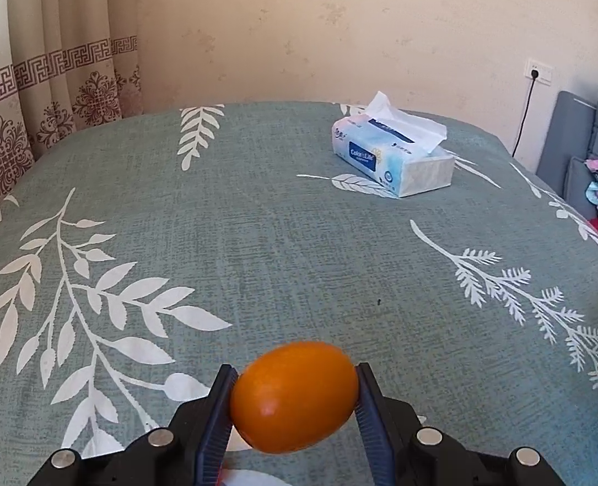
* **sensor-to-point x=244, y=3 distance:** 0.857m
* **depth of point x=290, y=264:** 0.257m
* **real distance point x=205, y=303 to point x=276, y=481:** 0.126m
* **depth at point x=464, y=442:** 0.151m
